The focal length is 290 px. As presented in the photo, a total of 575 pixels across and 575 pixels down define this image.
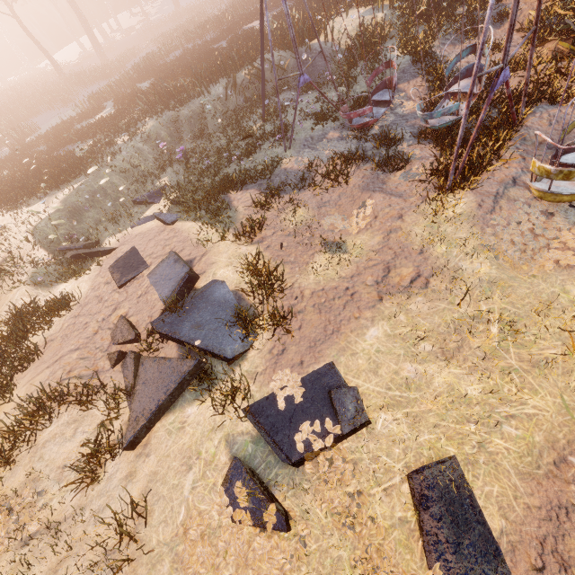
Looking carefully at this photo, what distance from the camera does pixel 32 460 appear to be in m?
5.25

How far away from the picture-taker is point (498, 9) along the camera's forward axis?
1129cm

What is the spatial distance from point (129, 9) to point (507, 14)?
4036 inches

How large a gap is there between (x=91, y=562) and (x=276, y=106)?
51.3 ft

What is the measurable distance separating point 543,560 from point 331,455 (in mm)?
2305

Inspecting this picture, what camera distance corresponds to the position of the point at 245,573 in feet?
11.7

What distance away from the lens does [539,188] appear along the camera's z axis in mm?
5039

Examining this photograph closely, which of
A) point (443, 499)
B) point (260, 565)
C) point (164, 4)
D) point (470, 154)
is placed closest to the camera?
point (443, 499)

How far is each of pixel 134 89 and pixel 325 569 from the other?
28954mm

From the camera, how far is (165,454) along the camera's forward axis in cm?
487

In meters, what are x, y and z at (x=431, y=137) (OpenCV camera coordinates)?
(4.19, -4.35, 8.35)

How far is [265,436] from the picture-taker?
14.6 feet

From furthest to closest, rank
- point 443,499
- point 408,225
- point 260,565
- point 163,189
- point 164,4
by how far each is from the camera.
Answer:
point 164,4
point 163,189
point 408,225
point 260,565
point 443,499

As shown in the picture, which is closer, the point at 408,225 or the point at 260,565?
the point at 260,565

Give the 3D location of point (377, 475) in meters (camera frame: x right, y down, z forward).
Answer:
(1.18, 2.46, 3.75)

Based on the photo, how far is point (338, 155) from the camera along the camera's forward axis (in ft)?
30.6

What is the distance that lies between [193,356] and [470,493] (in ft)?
16.2

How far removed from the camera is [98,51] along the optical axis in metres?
46.7

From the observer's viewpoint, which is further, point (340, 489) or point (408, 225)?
point (408, 225)

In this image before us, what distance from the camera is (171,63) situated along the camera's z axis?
24531mm

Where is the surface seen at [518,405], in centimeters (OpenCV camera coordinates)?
(300, 153, 373)

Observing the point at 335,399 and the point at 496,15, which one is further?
the point at 496,15

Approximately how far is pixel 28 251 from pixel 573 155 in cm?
1574
